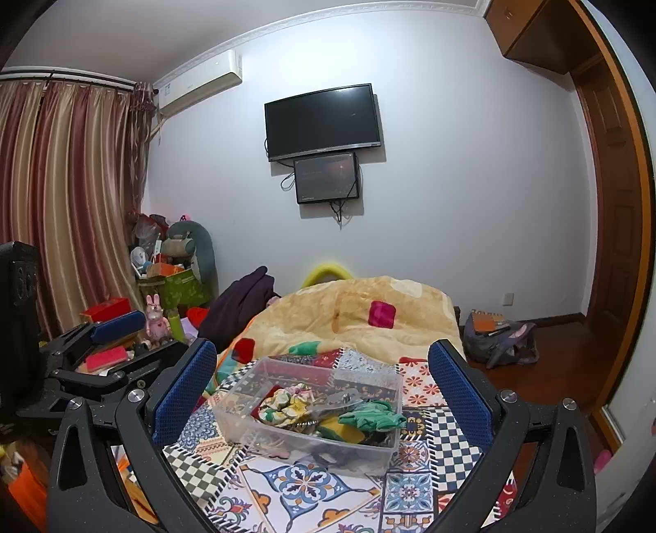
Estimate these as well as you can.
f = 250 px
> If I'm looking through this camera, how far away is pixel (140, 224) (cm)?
174.2 cm
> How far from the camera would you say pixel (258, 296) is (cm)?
103.0 cm
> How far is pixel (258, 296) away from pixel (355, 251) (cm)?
78.6 cm
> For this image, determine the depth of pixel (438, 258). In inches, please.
58.3 in
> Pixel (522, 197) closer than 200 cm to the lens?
yes
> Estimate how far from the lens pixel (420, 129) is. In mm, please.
1297 mm
